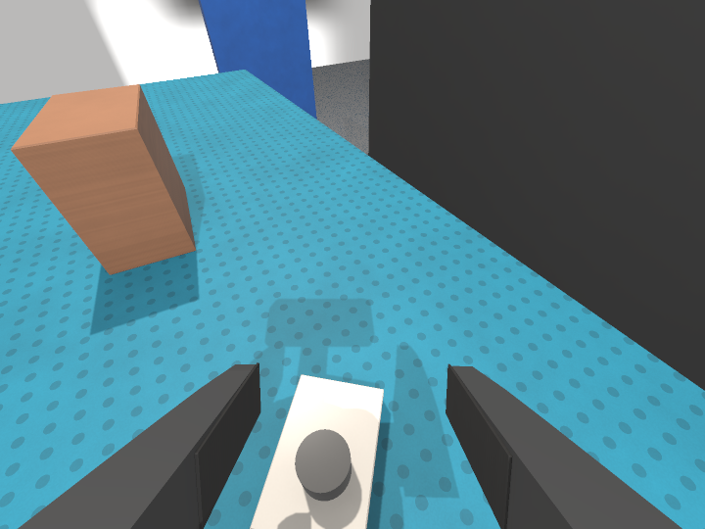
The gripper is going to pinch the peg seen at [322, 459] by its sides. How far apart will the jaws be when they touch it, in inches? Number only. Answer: 0.8
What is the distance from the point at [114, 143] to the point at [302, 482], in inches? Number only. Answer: 7.9
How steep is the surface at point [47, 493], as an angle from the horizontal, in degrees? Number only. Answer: 0
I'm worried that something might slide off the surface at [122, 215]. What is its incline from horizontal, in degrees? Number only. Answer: 90
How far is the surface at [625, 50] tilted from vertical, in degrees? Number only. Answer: 0
